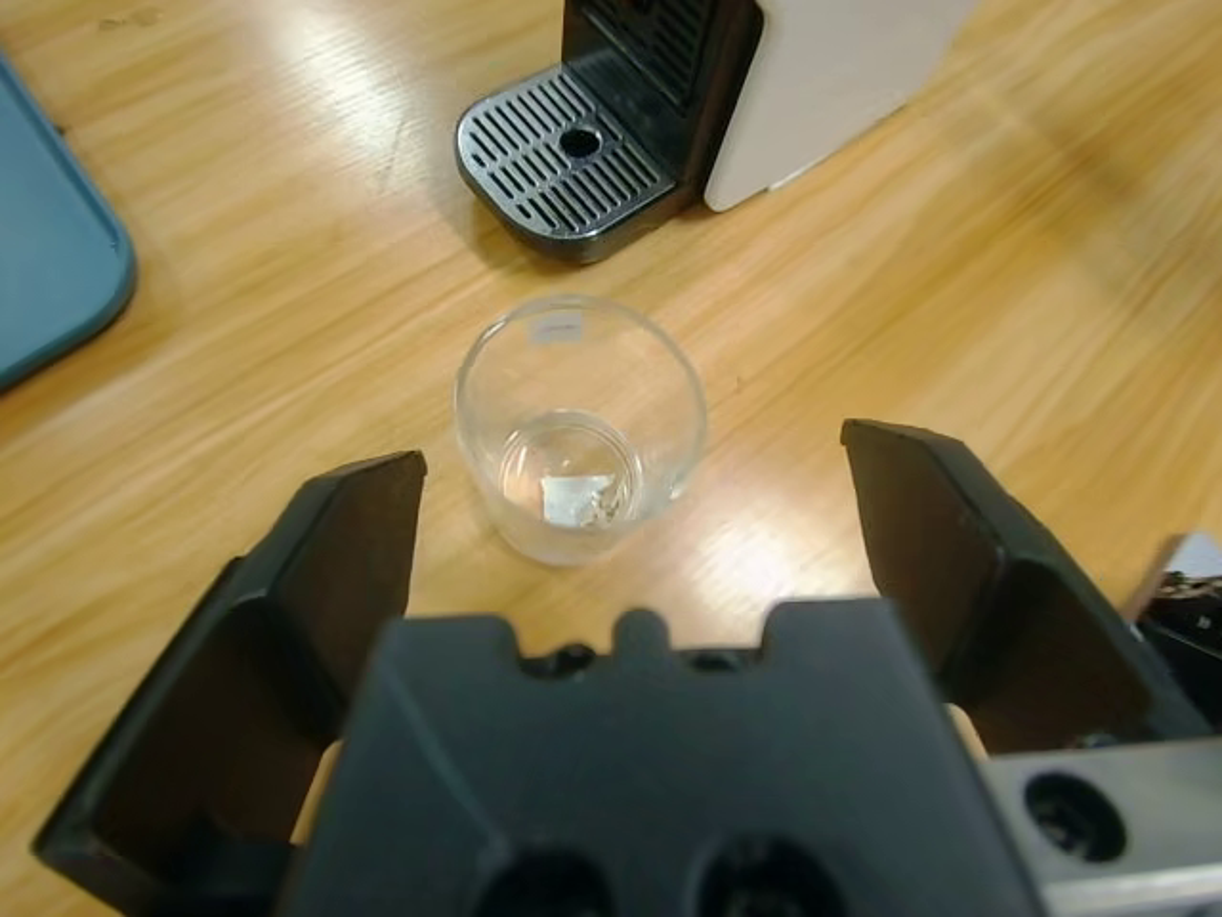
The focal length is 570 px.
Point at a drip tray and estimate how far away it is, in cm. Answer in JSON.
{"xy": [558, 167], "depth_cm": 24.8}
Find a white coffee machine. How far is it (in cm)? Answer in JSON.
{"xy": [673, 104], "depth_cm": 23.0}
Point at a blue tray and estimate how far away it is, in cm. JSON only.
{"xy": [65, 249], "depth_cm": 22.4}
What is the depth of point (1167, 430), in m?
0.30
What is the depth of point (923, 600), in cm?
9.2
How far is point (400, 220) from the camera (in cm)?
25.6
